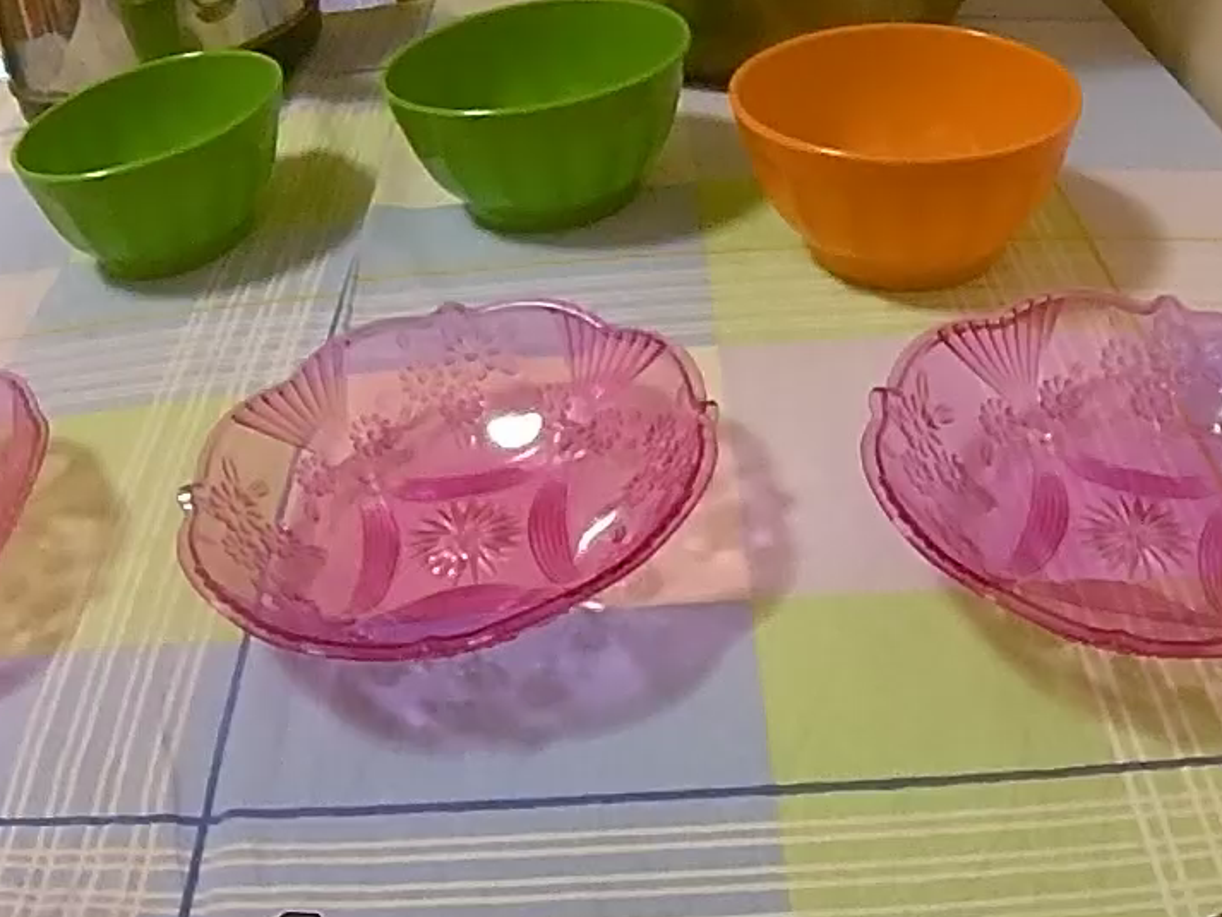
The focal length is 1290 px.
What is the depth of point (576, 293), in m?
0.556
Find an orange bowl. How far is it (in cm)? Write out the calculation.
Pixel: (885, 196)
Opposite edges: (749, 155), (1063, 155)
Span in the image = 1063 - 749 = 314 px
Real span ≈ 12.6 cm
Distance from the camera = focal length · real span / span in the image = 1290 · 12.6 / 314 = 51.8 cm
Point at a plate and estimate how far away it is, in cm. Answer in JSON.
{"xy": [1142, 475], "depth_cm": 44.1}
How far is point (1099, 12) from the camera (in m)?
0.779
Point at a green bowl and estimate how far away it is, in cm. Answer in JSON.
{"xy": [523, 72], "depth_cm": 61.8}
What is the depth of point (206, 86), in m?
0.624
